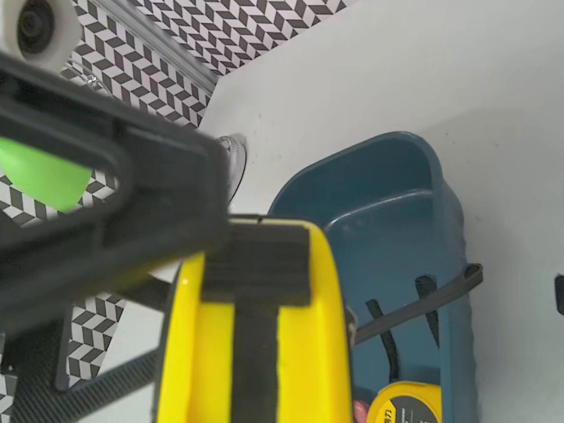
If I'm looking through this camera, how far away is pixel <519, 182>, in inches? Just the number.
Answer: 12.1
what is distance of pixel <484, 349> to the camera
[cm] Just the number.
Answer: 27.4
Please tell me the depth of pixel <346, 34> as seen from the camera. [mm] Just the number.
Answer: 532
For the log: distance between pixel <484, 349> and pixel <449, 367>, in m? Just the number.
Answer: 0.061
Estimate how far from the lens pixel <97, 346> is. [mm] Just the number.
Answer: 621
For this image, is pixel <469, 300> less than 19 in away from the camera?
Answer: yep
